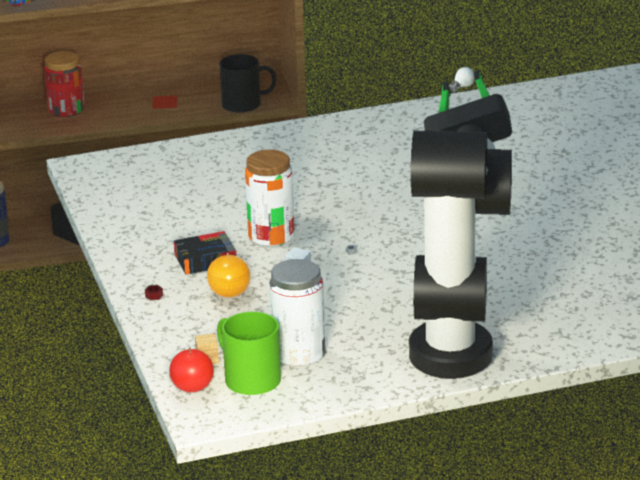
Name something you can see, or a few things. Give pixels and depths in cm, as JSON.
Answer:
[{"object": "jar", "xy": [298, 311], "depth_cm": 350.8}, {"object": "bulb", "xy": [462, 79], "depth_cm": 365.8}]

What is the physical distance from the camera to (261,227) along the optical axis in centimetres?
386.4

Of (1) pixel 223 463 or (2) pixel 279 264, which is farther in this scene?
(1) pixel 223 463

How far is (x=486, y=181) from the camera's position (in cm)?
339.8

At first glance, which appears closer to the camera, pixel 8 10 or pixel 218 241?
pixel 218 241

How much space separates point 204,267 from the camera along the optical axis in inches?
150.24

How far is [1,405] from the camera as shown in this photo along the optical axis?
4.714 metres

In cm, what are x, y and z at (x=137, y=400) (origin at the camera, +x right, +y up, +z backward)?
(-36.7, -32.3, -471.5)

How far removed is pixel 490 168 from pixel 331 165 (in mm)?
764

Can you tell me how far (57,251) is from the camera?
521.6 centimetres

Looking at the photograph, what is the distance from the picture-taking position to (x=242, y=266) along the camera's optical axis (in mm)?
3720

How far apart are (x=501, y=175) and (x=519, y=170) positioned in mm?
702

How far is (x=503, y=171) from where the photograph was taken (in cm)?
339.8

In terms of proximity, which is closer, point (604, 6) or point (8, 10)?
point (8, 10)

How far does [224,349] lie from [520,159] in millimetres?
864

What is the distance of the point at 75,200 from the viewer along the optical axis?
4.044m

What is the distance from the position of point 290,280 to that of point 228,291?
0.244 metres

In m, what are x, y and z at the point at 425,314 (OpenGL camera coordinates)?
(0.157, -0.111, -3.487)
